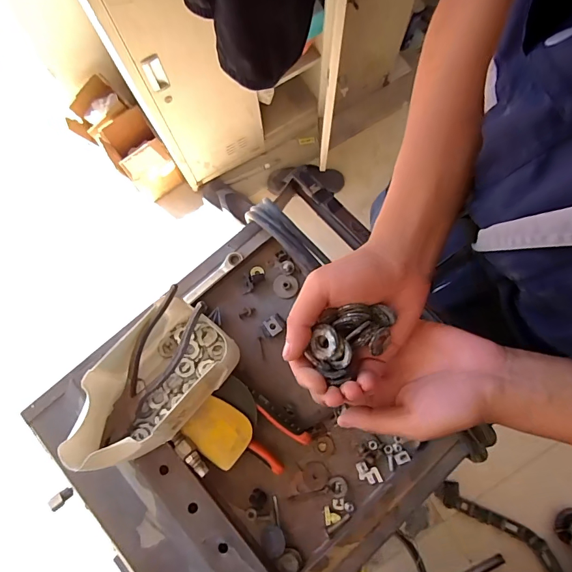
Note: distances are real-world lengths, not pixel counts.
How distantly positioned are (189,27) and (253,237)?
70.8 cm

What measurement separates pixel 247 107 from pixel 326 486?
3.857 feet

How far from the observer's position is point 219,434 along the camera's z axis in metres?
0.44

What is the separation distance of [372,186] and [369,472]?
1309 mm

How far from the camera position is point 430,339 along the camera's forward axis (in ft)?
1.06

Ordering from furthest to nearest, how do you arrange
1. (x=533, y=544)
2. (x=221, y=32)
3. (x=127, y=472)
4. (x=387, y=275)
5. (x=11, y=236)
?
(x=11, y=236)
(x=533, y=544)
(x=221, y=32)
(x=127, y=472)
(x=387, y=275)

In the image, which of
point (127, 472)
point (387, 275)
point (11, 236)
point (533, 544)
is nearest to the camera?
point (387, 275)

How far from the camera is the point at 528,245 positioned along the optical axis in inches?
9.14

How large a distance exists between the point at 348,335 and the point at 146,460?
284 mm

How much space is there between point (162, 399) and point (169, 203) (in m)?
1.22

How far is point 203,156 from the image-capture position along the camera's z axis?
1.35 m

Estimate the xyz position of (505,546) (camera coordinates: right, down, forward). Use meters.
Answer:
(0.669, 0.794, 1.219)

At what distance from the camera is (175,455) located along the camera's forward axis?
432 mm

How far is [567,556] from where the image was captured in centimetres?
119.2

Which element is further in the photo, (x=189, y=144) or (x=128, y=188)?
(x=128, y=188)

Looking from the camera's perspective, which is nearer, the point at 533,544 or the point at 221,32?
the point at 221,32

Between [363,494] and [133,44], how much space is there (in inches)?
38.13

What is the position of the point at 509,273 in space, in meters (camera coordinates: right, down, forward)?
(0.144, -0.008, 0.258)

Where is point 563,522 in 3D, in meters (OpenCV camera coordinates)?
(0.833, 0.712, 1.204)

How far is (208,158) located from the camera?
137.2 centimetres

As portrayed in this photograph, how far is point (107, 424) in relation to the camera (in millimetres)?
416

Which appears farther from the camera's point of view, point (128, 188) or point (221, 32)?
point (128, 188)

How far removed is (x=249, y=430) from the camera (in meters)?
0.43
